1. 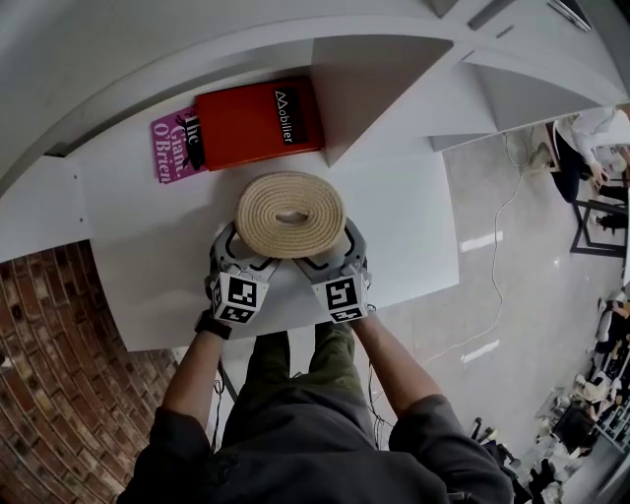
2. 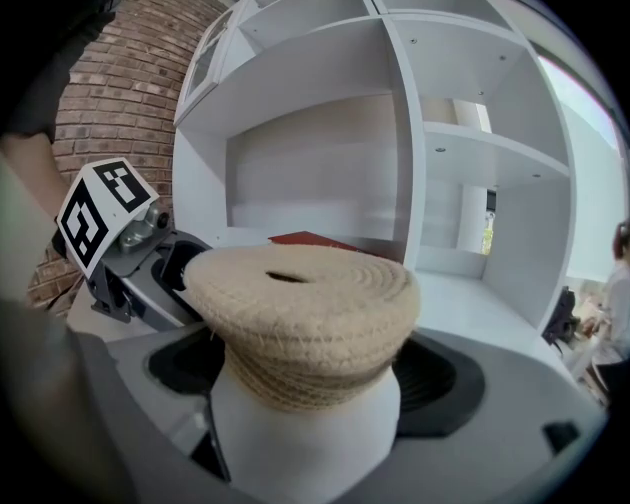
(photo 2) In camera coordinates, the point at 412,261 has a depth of 6 inches.
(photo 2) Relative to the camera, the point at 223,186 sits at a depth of 24 inches.
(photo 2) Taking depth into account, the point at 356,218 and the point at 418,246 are 14 inches apart.
